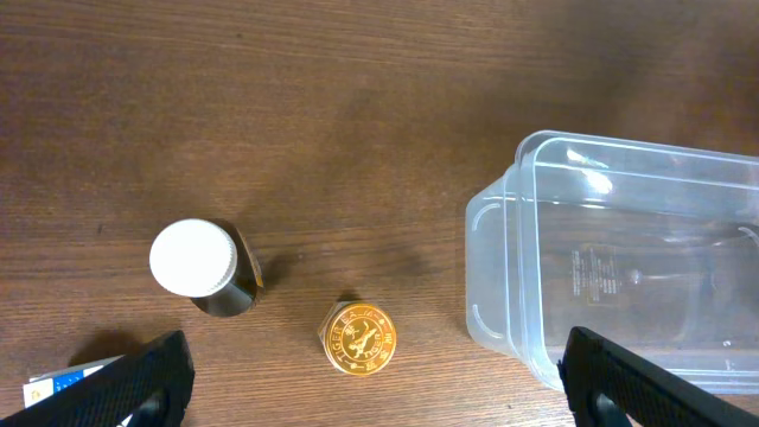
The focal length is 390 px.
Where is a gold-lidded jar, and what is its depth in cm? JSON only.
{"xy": [362, 338], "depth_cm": 21.0}
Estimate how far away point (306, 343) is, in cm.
25.3
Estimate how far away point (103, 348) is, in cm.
22.9
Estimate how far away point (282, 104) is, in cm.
28.7
